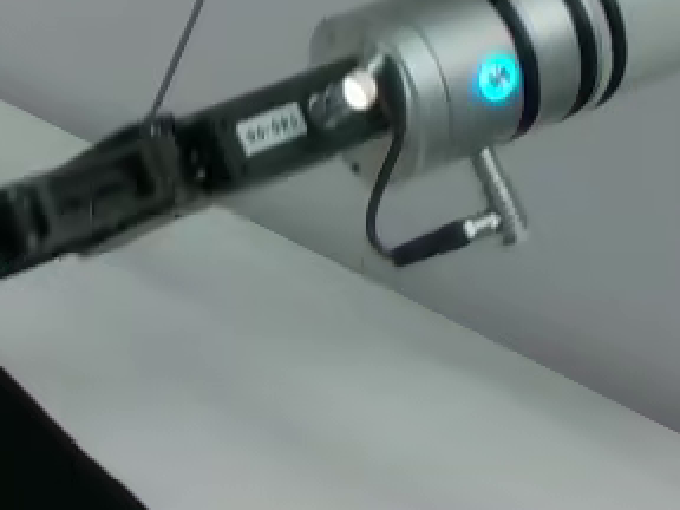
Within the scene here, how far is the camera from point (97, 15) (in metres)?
0.849

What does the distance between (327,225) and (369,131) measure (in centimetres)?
40.5

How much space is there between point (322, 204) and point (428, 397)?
185mm

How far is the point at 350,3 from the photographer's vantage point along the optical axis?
2.723ft

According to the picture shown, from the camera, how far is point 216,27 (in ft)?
2.765

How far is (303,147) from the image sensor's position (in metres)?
0.454

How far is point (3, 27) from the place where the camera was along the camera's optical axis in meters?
0.857

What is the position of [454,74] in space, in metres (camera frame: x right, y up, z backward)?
(0.036, 0.058, -0.461)

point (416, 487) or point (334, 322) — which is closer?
point (416, 487)

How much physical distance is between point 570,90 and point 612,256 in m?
0.378

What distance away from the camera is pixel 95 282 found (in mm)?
663

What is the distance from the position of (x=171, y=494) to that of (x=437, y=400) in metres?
0.228

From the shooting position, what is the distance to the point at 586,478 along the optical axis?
0.712 m

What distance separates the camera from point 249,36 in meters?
0.842

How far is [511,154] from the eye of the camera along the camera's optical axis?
841 mm

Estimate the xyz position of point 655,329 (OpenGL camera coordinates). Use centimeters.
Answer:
(18.0, -4.2, -85.8)

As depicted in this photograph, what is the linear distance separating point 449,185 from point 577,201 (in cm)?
7.2

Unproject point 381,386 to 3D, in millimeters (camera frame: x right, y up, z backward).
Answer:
(20, -63, -704)

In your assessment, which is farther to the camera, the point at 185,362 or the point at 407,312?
the point at 407,312

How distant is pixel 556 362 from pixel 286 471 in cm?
32.5
